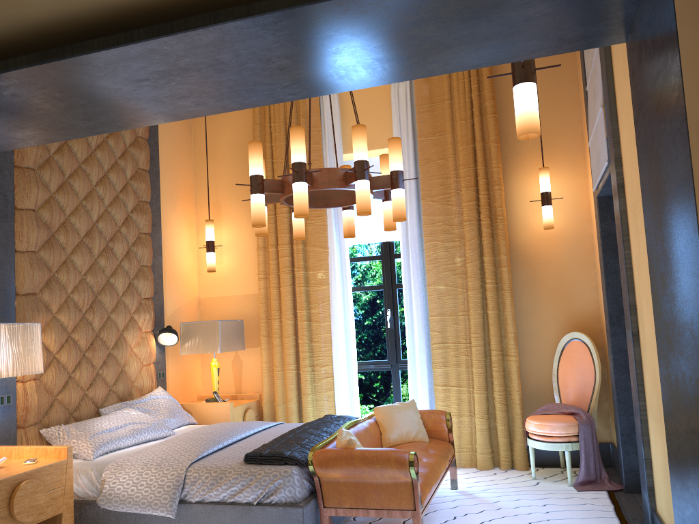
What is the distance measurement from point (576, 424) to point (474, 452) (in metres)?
1.03

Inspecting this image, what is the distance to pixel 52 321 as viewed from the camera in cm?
431

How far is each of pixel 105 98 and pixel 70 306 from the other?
9.36ft

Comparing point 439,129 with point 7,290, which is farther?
point 439,129

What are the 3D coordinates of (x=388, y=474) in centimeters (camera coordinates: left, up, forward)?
(-21, -109, 330)

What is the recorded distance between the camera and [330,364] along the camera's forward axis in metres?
5.74

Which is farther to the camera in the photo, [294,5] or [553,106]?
[553,106]

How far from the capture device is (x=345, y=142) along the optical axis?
5.99 m

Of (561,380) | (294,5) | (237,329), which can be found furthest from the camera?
(237,329)

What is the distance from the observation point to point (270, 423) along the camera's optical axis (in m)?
4.84

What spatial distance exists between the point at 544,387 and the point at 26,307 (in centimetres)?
414

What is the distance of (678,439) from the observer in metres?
1.57

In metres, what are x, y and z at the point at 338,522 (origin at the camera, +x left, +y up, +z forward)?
(0.07, -1.57, 3.82)

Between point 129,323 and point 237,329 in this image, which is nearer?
point 129,323

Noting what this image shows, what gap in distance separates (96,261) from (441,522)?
325 centimetres

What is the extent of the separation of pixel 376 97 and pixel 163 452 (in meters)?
3.82

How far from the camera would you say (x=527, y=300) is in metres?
5.39

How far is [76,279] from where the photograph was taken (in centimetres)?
455

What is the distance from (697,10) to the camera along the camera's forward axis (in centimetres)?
112

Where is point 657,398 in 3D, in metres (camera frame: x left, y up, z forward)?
(-1.54, -0.62, 3.04)

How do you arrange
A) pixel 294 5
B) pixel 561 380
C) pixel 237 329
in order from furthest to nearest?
pixel 237 329
pixel 561 380
pixel 294 5

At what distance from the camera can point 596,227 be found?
5.05 m

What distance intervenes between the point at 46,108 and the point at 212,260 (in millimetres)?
4032
